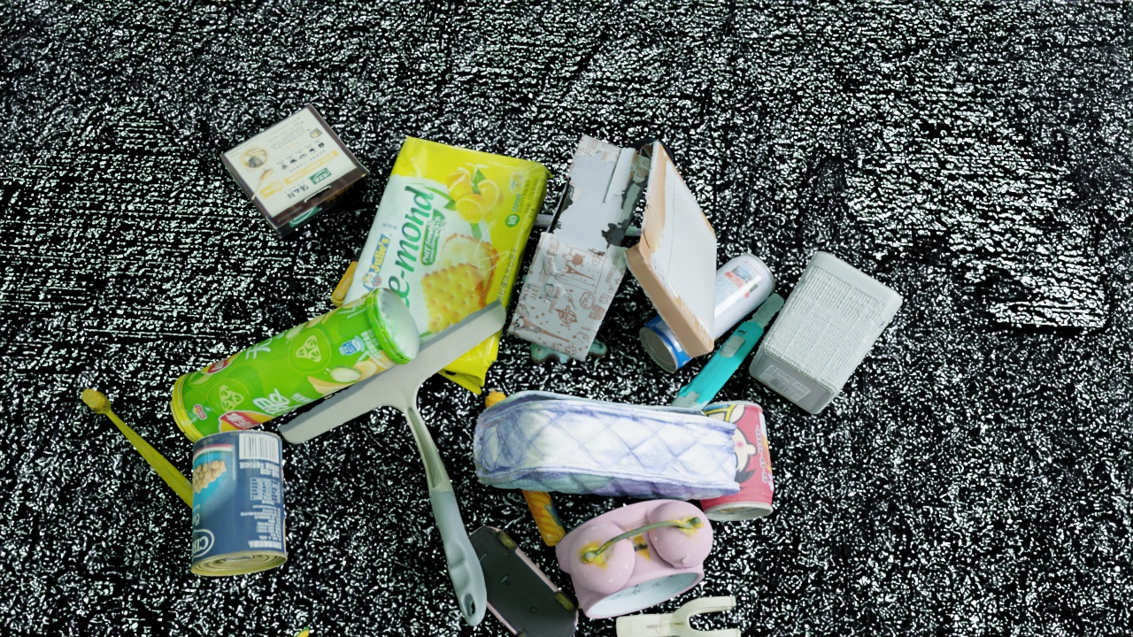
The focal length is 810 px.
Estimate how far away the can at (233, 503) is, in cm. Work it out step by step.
Opposite edges: (238, 430), (238, 574)
True size parallel to the image plane: about 12.5 cm
Size in the image = 574 - 430 = 144 px
Depth = focal length * true size / size in the image = 810 * 12.5 / 144 = 70.3 cm
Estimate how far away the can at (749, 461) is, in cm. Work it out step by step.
Opposite edges: (737, 401), (737, 520)
True size parallel to the image plane: about 10.6 cm
Size in the image = 520 - 401 = 119 px
Depth = focal length * true size / size in the image = 810 * 10.6 / 119 = 72.2 cm
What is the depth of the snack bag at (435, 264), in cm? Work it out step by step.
Opposite edges: (528, 160), (445, 378)
True size parallel to the image plane: about 23.0 cm
Size in the image = sqrt((528 - 445)^2 + (378 - 160)^2) = 233 px
Depth = focal length * true size / size in the image = 810 * 23.0 / 233 = 80.0 cm
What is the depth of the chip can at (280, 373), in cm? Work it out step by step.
Opposite edges: (175, 422), (411, 316)
True size parallel to the image plane: about 23.1 cm
Size in the image = sqrt((411 - 175)^2 + (422 - 316)^2) = 259 px
Depth = focal length * true size / size in the image = 810 * 23.1 / 259 = 72.2 cm
